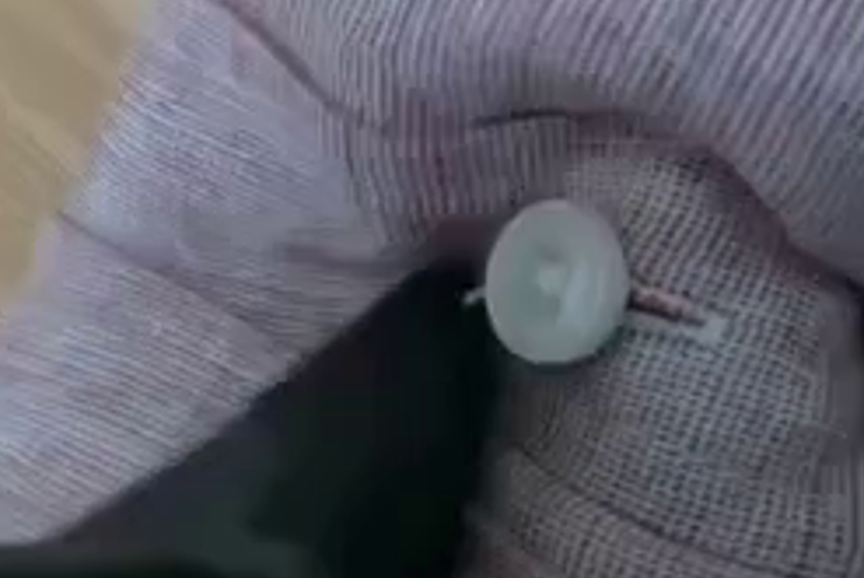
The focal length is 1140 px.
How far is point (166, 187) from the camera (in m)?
0.094
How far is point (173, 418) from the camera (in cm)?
9.2
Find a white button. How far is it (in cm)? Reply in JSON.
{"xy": [547, 289], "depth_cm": 8.6}
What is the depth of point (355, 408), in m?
0.075
